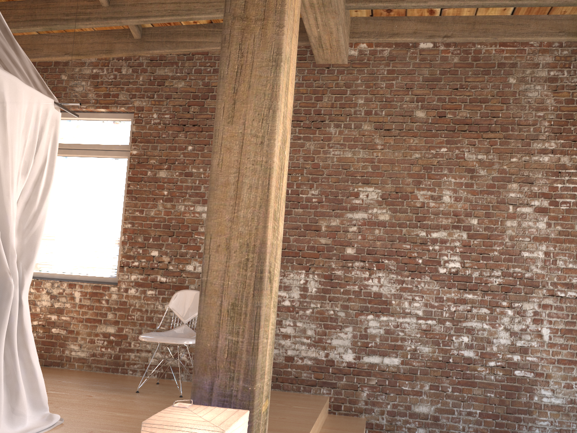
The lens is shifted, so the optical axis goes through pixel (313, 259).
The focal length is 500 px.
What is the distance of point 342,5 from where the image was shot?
4007mm

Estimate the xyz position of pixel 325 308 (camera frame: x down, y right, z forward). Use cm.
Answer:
(46, 12, 470)

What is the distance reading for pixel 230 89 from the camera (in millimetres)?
2181

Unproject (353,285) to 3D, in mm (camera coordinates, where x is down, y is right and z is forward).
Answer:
(245, 380, 4669)

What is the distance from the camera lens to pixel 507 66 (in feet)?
15.1

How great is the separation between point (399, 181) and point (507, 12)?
1794 millimetres

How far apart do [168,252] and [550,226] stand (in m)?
3.60

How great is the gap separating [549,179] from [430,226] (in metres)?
1.13

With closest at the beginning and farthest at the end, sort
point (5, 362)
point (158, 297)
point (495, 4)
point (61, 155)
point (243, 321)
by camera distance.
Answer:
1. point (243, 321)
2. point (5, 362)
3. point (495, 4)
4. point (158, 297)
5. point (61, 155)

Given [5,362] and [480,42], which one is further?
[480,42]

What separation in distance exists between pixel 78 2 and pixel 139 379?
140 inches

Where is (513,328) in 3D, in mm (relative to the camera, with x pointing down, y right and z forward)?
(620, 1792, 4440)

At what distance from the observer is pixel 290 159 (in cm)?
484

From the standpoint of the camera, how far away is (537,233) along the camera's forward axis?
14.6 feet

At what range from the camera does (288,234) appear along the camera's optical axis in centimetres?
479

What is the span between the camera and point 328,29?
13.4 feet

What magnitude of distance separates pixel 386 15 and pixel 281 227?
3308 millimetres

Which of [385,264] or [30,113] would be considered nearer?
[30,113]

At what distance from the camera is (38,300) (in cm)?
514

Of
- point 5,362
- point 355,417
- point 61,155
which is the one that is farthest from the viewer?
point 61,155

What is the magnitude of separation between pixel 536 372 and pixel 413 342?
109cm

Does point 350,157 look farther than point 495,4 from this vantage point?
Yes

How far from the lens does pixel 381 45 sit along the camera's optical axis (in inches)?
188
